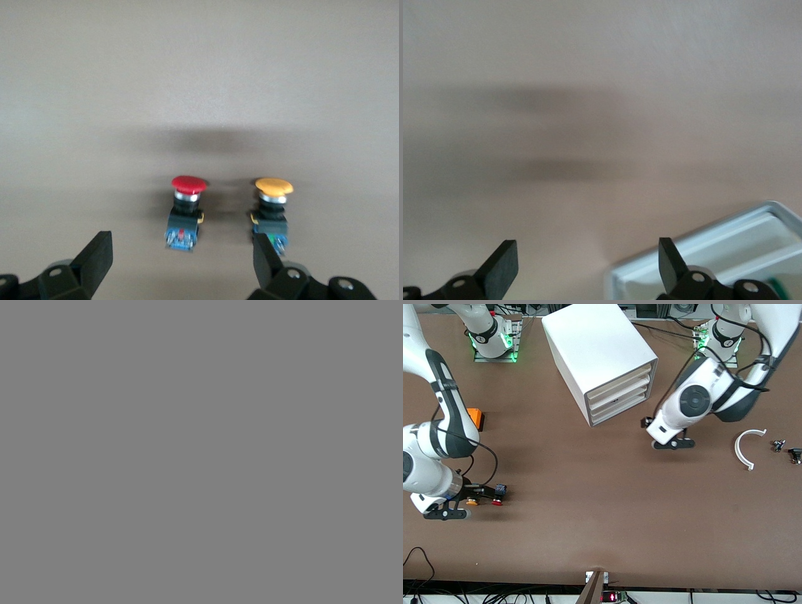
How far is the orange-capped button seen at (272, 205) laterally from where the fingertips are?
The side-to-side move that centers the gripper on the orange-capped button seen at (272, 205) is 89 millimeters to the right.

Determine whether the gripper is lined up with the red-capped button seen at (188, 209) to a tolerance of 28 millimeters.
yep

